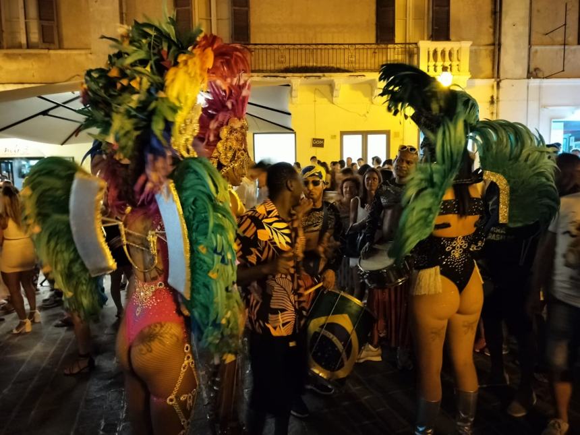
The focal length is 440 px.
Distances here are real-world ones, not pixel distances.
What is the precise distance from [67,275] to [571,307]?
313 cm

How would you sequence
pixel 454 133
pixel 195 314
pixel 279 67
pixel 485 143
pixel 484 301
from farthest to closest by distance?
pixel 279 67, pixel 484 301, pixel 485 143, pixel 454 133, pixel 195 314

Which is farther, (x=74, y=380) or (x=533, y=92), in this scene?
(x=533, y=92)

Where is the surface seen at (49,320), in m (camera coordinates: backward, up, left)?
(-6.28, -1.46, 3.42)

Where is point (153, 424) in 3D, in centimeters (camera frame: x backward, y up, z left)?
(-205, -96, 63)

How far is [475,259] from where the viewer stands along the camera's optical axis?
10.00ft

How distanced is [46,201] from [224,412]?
6.54 ft

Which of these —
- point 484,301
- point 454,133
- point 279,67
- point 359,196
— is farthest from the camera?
point 279,67

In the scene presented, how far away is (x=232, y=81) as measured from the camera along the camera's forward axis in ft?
8.48

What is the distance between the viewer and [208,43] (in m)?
2.18

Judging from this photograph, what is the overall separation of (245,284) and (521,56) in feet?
49.6

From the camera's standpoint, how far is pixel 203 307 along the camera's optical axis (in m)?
1.94

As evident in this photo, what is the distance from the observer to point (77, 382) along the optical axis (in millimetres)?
4355

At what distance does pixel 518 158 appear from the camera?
329 centimetres

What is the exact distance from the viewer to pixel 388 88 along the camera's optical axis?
2.98 meters

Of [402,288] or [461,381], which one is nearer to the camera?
[461,381]

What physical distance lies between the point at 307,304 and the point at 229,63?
165cm

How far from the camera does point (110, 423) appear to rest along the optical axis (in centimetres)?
362

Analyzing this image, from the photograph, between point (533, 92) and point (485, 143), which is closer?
point (485, 143)

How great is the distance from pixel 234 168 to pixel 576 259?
91.4 inches

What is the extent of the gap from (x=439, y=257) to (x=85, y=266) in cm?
203

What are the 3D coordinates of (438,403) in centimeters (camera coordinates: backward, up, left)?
(-294, -124, -98)

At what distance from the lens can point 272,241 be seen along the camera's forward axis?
8.40ft
